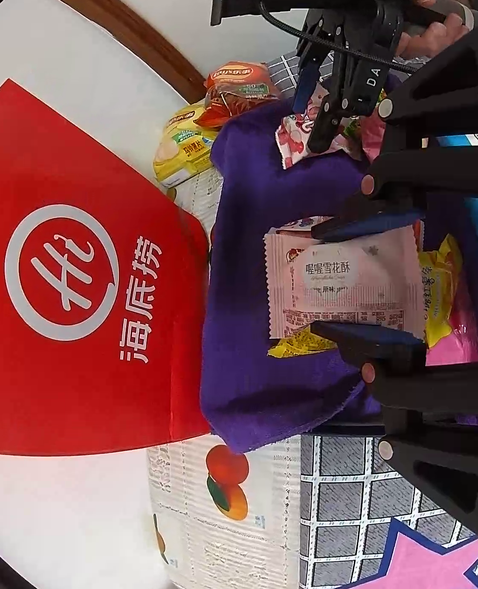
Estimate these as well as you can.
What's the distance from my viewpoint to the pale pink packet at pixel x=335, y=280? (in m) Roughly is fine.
0.11 meters
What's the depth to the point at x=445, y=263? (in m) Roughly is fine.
0.10 meters
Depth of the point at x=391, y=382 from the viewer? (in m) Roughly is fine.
0.06 meters
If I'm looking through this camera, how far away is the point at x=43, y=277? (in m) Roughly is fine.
0.12 meters
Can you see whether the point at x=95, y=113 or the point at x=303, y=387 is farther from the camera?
the point at x=95, y=113
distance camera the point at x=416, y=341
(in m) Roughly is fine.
0.06 meters
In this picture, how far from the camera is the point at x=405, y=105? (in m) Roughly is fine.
0.05 meters
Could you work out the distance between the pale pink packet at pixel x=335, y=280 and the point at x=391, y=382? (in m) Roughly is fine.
0.05 meters
